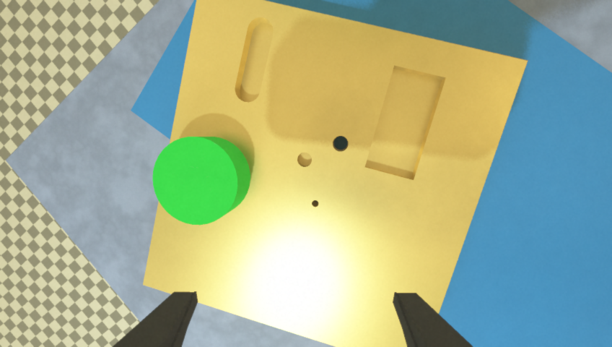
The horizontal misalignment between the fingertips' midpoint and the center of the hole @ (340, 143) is 5.5 centimeters.
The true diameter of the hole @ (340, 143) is 1.0 centimeters.
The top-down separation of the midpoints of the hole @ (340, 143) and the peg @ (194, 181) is 9.1 centimeters.
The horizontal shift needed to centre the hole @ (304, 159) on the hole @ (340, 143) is 2.6 centimeters.
